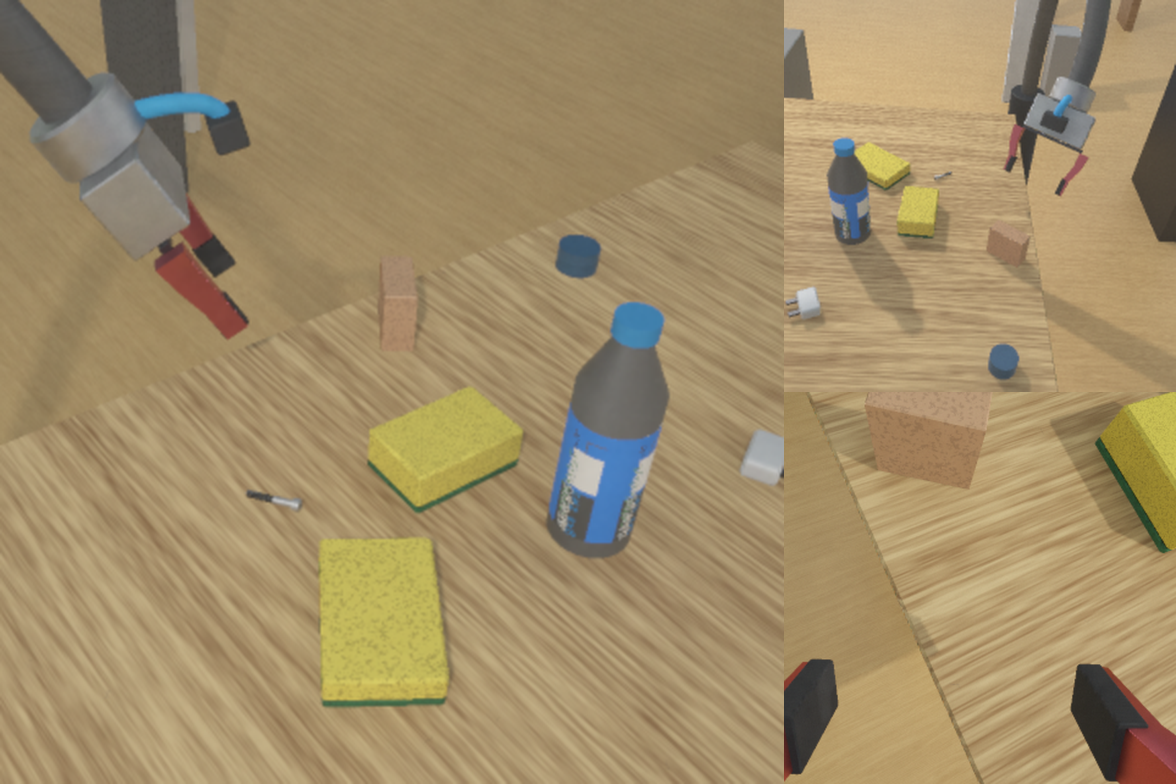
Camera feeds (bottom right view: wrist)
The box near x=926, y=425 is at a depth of 152 mm.
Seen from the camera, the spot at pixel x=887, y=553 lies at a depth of 183 mm.
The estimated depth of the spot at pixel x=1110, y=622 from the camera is 201 mm.
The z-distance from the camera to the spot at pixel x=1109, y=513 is 221 mm.
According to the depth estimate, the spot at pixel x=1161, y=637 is 206 mm from the camera.
